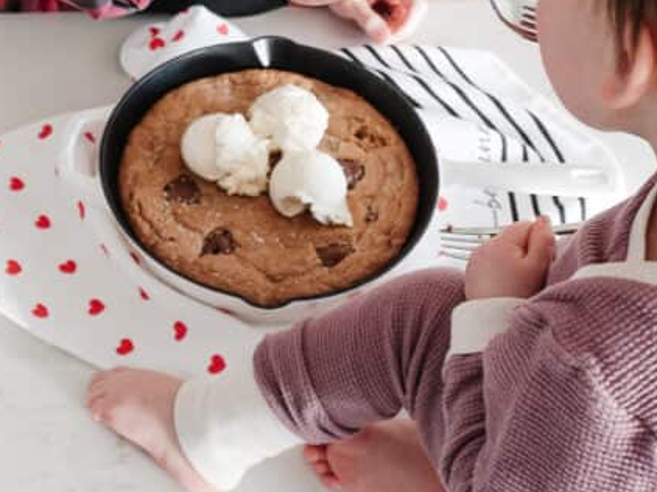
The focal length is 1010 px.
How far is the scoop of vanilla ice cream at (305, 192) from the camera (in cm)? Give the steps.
Edge pixels: (267, 189), (348, 189)
Real span ≈ 5.9 cm
Span in the image = 348 - 267 = 81 px
Depth = focal length * real span / span in the image = 1010 * 5.9 / 81 = 73.6 cm
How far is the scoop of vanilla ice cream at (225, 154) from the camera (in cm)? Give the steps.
Edge pixels: (180, 153), (270, 153)
Real span ≈ 6.8 cm
Span in the image = 270 - 180 = 90 px
Depth = focal length * real span / span in the image = 1010 * 6.8 / 90 = 76.3 cm
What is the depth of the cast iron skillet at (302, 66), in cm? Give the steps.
Edge pixels: (98, 177), (440, 177)
Real span ≈ 27.4 cm
Span in the image = 440 - 98 = 342 px
Depth = focal length * real span / span in the image = 1010 * 27.4 / 342 = 80.9 cm
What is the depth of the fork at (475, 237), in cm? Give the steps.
Edge pixels: (438, 231), (578, 229)
Real span ≈ 11.1 cm
Span in the image = sqrt((578 - 438)^2 + (231 - 229)^2) = 140 px
Depth = focal length * real span / span in the image = 1010 * 11.1 / 140 = 80.1 cm
